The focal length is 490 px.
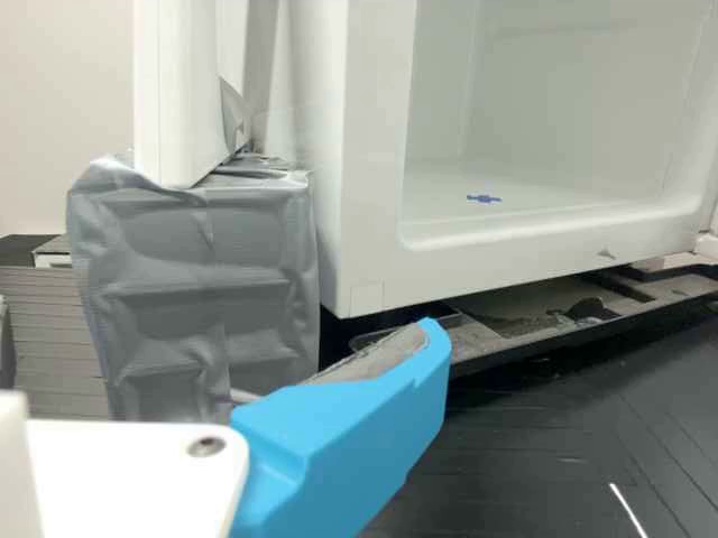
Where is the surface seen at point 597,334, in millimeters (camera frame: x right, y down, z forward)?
(141, 40, 297)

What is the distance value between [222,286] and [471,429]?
13.6 centimetres

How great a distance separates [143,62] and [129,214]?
54 millimetres

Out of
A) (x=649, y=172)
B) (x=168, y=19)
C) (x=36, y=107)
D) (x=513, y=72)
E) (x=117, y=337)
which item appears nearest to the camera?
(x=168, y=19)

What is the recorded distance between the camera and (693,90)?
0.35 metres

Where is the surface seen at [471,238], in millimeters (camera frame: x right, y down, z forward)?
(59, -17, 268)

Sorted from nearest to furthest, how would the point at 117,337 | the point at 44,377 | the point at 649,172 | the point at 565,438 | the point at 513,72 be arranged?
the point at 117,337 < the point at 565,438 < the point at 44,377 < the point at 649,172 < the point at 513,72

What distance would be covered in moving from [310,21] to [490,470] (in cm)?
21.6

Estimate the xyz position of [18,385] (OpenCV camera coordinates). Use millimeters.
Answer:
(-176, 60, 253)

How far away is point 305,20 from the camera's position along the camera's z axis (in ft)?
0.74

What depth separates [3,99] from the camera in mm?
775

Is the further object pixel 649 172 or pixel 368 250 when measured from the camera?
pixel 649 172

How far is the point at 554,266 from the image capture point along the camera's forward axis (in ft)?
1.00

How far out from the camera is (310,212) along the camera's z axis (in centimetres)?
20.3

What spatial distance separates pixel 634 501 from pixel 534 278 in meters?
0.13

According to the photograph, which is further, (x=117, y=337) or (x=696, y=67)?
(x=696, y=67)

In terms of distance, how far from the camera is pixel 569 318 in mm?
308

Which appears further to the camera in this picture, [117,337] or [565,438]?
[565,438]

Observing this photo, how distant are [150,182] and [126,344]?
0.221ft

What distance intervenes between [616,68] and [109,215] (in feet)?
1.29

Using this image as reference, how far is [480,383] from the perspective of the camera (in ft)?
0.89

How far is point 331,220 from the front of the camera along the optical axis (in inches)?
9.04

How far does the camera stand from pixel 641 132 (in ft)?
1.25
